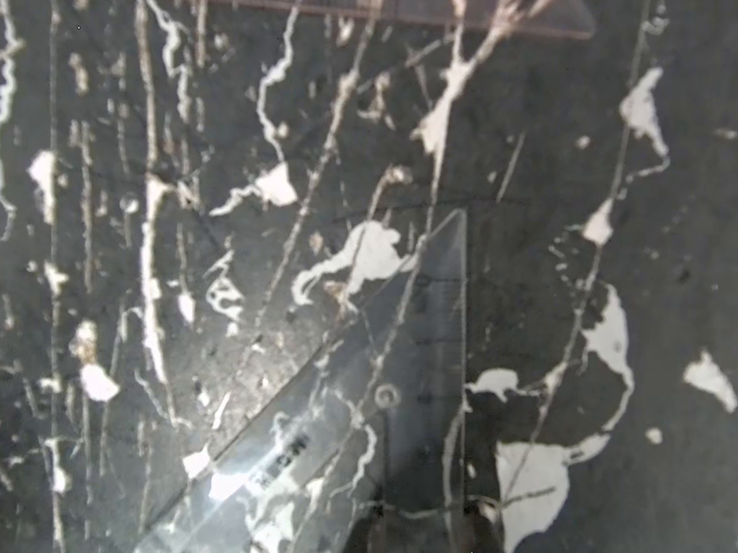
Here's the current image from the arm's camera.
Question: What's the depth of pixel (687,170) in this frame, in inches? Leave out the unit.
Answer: 2.6

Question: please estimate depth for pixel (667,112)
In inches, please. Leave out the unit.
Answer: 2.6

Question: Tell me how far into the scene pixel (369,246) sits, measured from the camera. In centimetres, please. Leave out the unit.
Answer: 7.8

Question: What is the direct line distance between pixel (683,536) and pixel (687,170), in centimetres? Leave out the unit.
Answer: 5.7

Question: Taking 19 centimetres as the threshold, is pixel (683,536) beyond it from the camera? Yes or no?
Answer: No

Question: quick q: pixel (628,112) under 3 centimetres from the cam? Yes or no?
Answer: No

